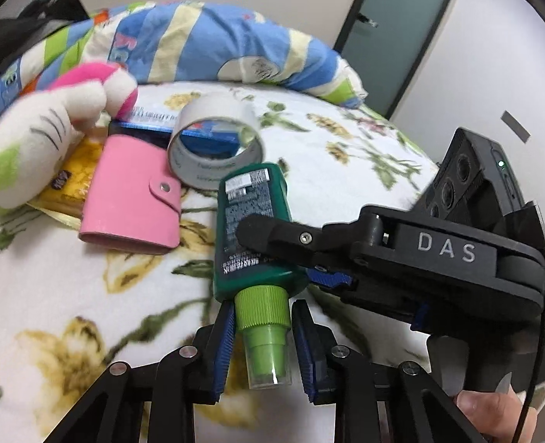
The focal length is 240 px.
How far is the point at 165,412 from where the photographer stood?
4.3cm

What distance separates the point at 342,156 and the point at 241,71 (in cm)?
26.5

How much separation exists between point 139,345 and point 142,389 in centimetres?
6.6

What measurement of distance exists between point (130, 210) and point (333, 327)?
0.165 metres

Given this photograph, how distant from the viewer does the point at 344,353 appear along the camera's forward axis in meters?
0.074

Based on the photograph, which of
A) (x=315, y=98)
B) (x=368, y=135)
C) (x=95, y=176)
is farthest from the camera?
(x=315, y=98)

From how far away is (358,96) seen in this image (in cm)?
53.1

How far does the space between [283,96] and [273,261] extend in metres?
0.455

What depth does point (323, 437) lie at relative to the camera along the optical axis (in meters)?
0.097

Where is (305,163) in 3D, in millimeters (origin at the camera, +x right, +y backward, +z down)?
(40, -284, -71)

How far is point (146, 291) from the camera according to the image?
13.3cm

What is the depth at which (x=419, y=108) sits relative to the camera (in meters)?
1.548

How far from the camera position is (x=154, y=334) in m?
0.116

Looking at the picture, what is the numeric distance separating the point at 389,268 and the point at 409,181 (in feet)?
1.195

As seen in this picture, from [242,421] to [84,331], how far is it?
11.0cm

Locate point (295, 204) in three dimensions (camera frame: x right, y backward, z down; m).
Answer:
(0.022, -0.226, -0.016)

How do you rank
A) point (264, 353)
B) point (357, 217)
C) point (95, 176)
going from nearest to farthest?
point (264, 353) < point (95, 176) < point (357, 217)

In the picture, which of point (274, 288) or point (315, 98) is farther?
point (315, 98)

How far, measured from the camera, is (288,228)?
0.101 m

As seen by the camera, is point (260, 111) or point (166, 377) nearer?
point (166, 377)

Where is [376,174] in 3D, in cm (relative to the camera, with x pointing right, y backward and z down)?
(15.6, -33.1, -7.3)

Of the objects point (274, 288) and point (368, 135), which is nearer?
point (274, 288)

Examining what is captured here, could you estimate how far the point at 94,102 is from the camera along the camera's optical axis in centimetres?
13.1
